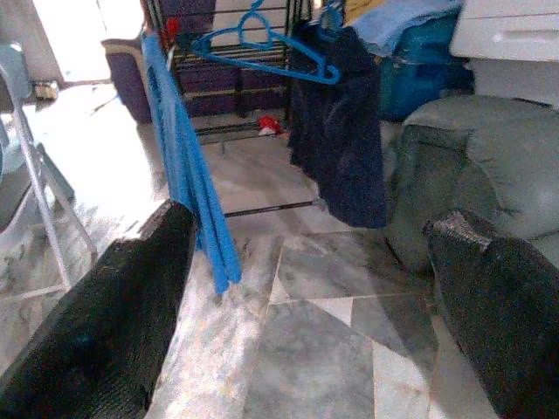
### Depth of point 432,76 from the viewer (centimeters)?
about 89.1 centimeters

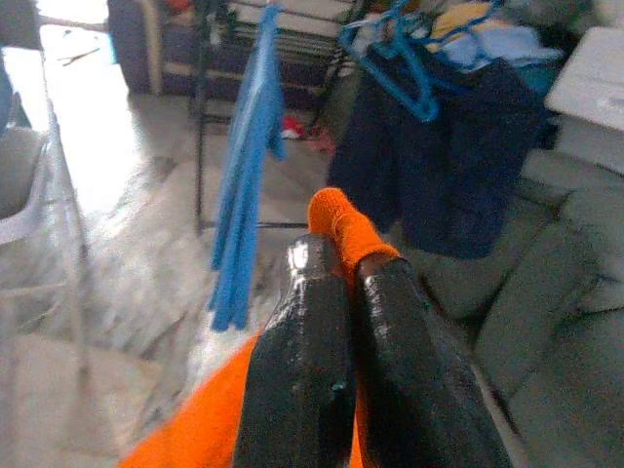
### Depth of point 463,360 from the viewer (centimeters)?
about 6.3 centimeters

